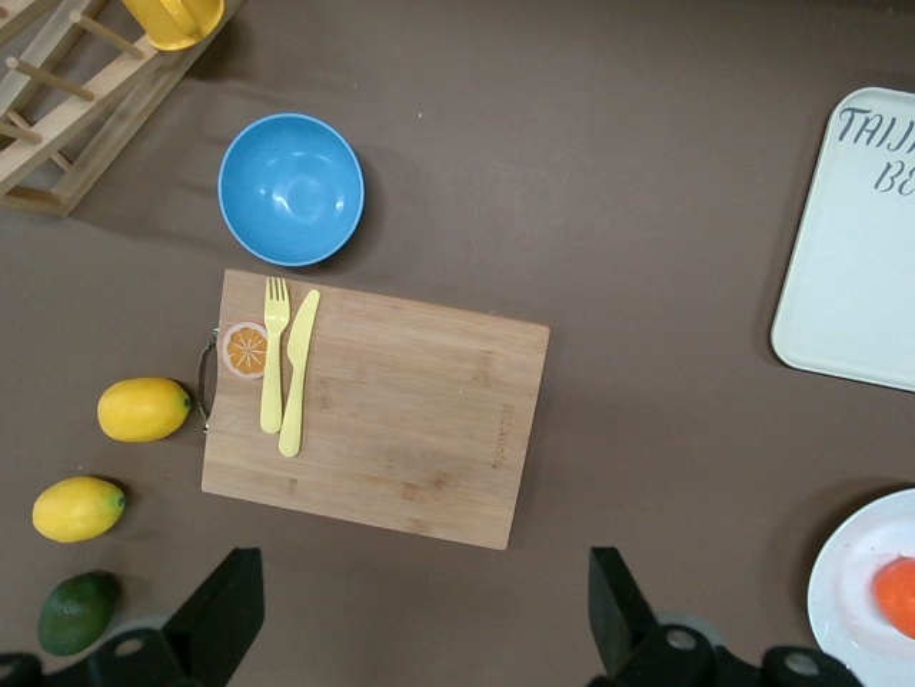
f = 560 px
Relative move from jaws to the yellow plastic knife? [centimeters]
Left by 15.2 cm, up by 4.2 cm, forward by 39.5 cm

